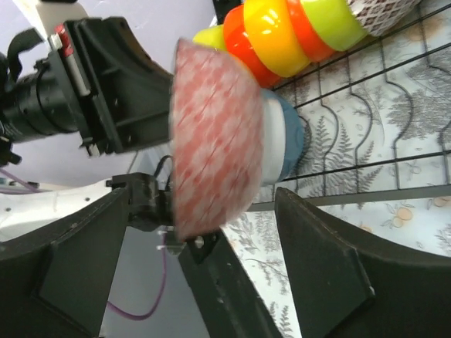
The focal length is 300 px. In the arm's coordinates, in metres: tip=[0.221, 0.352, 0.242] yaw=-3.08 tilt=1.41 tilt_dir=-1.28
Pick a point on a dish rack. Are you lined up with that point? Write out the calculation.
Dish rack: pixel (372, 106)
Where the gripper would land if it went straight down: (407, 236)
Offset right in the picture ~ 0.001 m
Offset up in the picture ~ 0.134 m
Picture right, in the arm's axes = (cos(yaw), sin(yaw)) = (cos(-3.08), sin(-3.08)) = (-0.998, -0.062)
Picture up, in the arm's axes = (-sin(yaw), cos(yaw)) = (0.062, -0.998)
Move = offset right * picture right + offset up * picture up = 0.001 * (-0.998, -0.062) + 0.134 * (0.062, -0.998) = (0.007, -0.134) m
Goal = tip + move = (0.221, 0.352) + (0.007, -0.134) = (0.228, 0.218) m
Length of the move = sqrt(0.007**2 + (-0.134)**2) = 0.134 m
Lined up (within 0.02 m)? 0.134 >= 0.02, so no
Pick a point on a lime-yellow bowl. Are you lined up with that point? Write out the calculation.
Lime-yellow bowl: pixel (323, 0)
Where the gripper would land if it went straight down: (407, 236)
Offset right in the picture ~ 0.025 m, ignoring height (the point only appears left of the landing spot because of the viewpoint)
Offset up in the picture ~ 0.193 m
Picture right, in the arm's axes = (cos(yaw), sin(yaw)) = (cos(-3.08), sin(-3.08)) = (-0.998, -0.062)
Picture up, in the arm's axes = (-sin(yaw), cos(yaw)) = (0.062, -0.998)
Move = offset right * picture right + offset up * picture up = 0.025 * (-0.998, -0.062) + 0.193 * (0.062, -0.998) = (-0.013, -0.194) m
Goal = tip + move = (0.221, 0.352) + (-0.013, -0.194) = (0.208, 0.158) m
Length of the move = sqrt((-0.013)**2 + (-0.194)**2) = 0.194 m
Lined up (within 0.02 m)? 0.194 >= 0.02, so no
